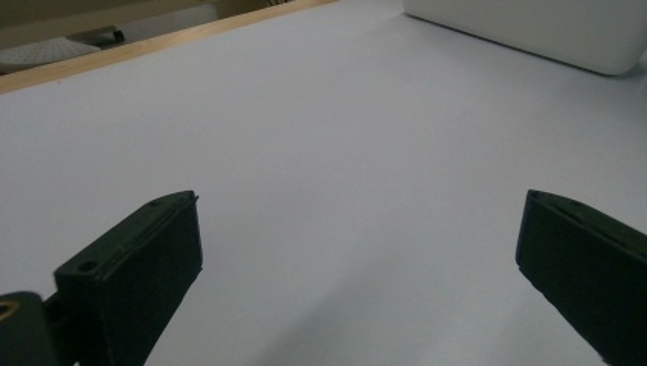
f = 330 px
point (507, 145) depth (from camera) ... 9.7in
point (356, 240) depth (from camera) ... 7.2in
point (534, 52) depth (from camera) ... 14.1in
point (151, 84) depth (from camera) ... 11.9in
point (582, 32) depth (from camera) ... 12.5in
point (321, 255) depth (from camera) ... 6.9in
